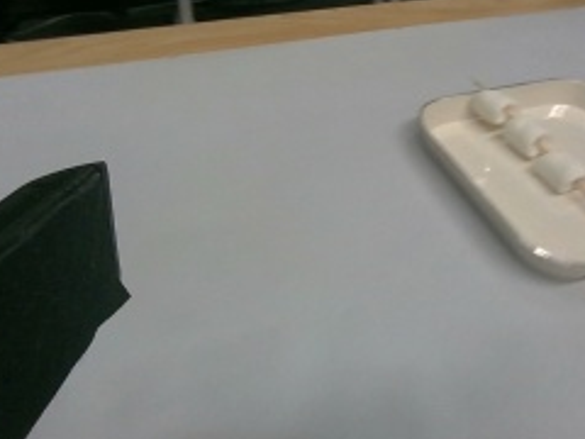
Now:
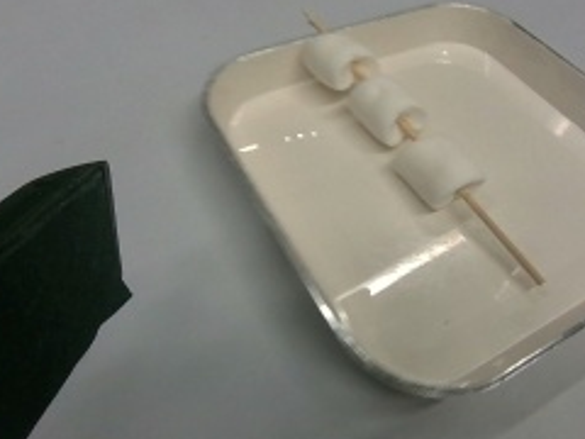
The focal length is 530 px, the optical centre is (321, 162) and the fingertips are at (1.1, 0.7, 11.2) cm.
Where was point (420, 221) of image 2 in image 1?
[551, 199]
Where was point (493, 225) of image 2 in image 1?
out of view
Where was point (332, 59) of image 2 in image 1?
[494, 104]
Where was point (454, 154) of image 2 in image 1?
[574, 161]
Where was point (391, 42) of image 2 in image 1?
[526, 100]
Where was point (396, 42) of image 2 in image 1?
[529, 100]
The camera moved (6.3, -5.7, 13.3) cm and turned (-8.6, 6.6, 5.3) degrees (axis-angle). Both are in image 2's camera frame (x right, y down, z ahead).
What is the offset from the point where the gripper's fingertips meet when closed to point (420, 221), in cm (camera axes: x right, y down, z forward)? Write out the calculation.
Same point in image 1: (551, 199)
Lens distortion: small
With the camera's turn undone = (551, 199) rotated by (8.6, -6.6, -5.3) degrees = (481, 102)
Parallax in y = 102 − 221 = -119 px
Pixels from centre = 102 − 162 = -60 px
Depth = (focal length × move down − pixels from centre × move ahead) / parallax = (530 × (-5.7) − (-60) × 13.3) / (-119) = (-3021 − (-798)) / (-119) = -2223 / (-119) = 18.7 cm
Right of the camera = (x − centre x) × depth / focal length = (420 − 321) × 18.7 / 530 = 3.5 cm
Down from the camera = (y − centre y) × depth / focal length = (221 − 162) × 18.7 / 530 = 2.1 cm
Offset = (right, down, depth) − fingertips = (3.5, 2.1, 18.7) − (1.1, 0.7, 11.2) = (2.4, 1.4, 7.5) cm
Between the fingers? no
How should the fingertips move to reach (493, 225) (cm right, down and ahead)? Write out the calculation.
Same point in image 1: out of view, so can't triangulate
Estimated depth ≈ 17.9 cm
Right of the camera = (x − centre x) × depth / focal length = (493 − 321) × 17.9 / 530 = 5.8 cm
Down from the camera = (y − centre y) × depth / focal length = (225 − 162) × 17.9 / 530 = 2.1 cm
Offset = (right, down, depth) − fingertips = (5.8, 2.1, 17.9) − (1.1, 0.7, 11.2) = (4.7, 1.4, 6.7) cm
Between the fingers? no
